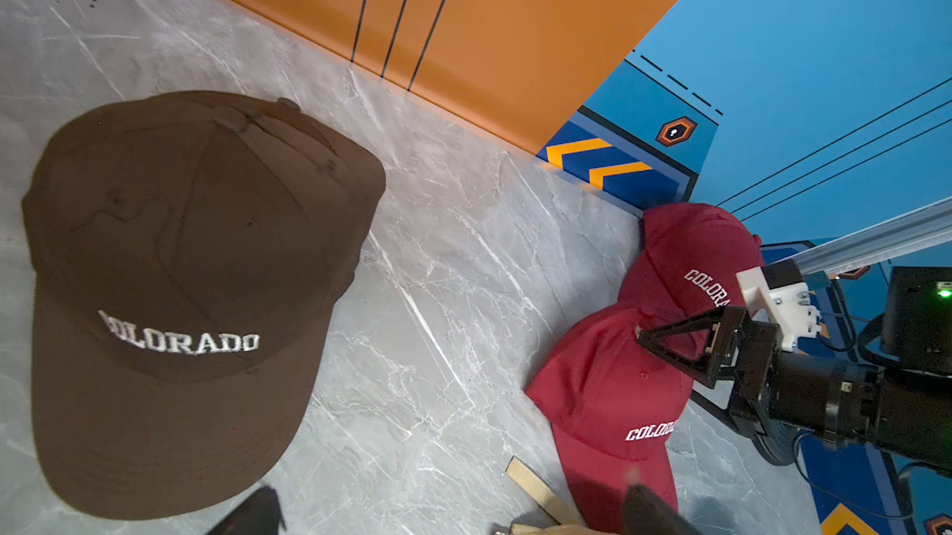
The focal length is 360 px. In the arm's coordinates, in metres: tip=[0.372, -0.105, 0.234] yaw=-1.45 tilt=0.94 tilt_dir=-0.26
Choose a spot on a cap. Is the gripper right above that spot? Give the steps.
Cap: at (201, 202)
Going straight down, the gripper lands at: (326, 475)
Gap right in the picture ≈ -0.092 m
Gap up in the picture ≈ 0.120 m
Picture right, in the arm's axes = (cos(yaw), sin(yaw)) = (cos(-1.45), sin(-1.45)) = (0.121, -0.993)
Picture up, in the arm's axes = (-sin(yaw), cos(yaw)) = (0.993, 0.121)
Move = gap right × picture right + gap up × picture up = -0.092 × (0.121, -0.993) + 0.120 × (0.993, 0.121) = (0.108, 0.106) m
New position = tip + move = (0.372, -0.105) + (0.108, 0.106) = (0.480, 0.001) m
Length of the move = √(0.108² + 0.106²) = 0.151 m
Lined up (within 0.02 m)? 0.151 ≥ 0.02, so no
